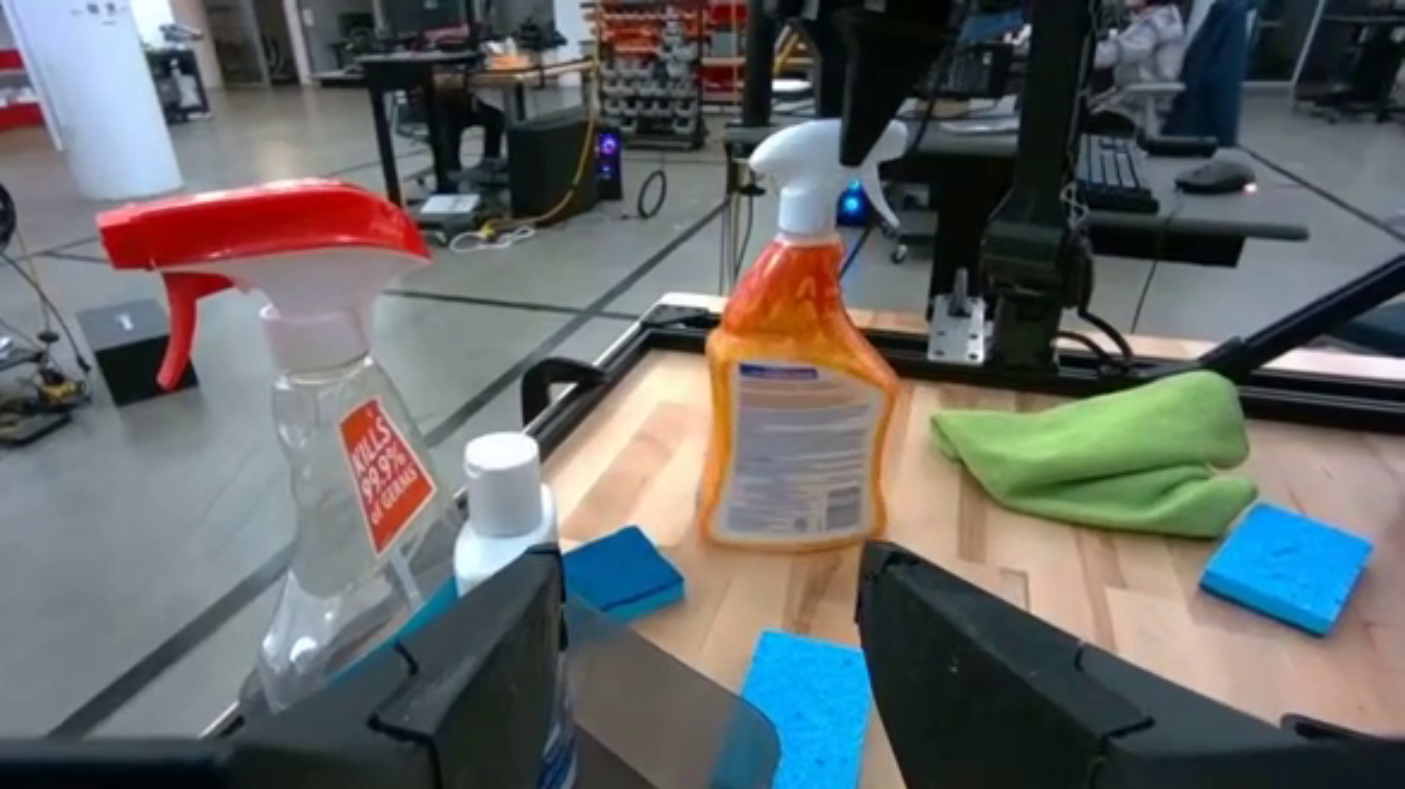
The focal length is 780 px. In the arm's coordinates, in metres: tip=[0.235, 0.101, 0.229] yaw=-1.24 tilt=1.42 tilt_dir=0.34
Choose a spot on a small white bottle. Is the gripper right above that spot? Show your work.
Small white bottle: pixel (511, 512)
Going straight down, the gripper lands: below the picture
Offset right in the picture ≈ -0.058 m
Offset up in the picture ≈ 0.124 m
Picture right, in the arm's axes = (cos(yaw), sin(yaw)) = (cos(-1.24), sin(-1.24)) = (0.325, -0.946)
Picture up, in the arm's axes = (-sin(yaw), cos(yaw)) = (0.946, 0.325)
Move = offset right × picture right + offset up × picture up = -0.058 × (0.325, -0.946) + 0.124 × (0.946, 0.325) = (0.098, 0.095) m
Target = tip + move = (0.235, 0.101) + (0.098, 0.095) = (0.333, 0.196) m
Distance to move = √(0.098² + 0.095²) = 0.136 m
Lined up (within 0.02 m)? 0.136 ≥ 0.02, so no
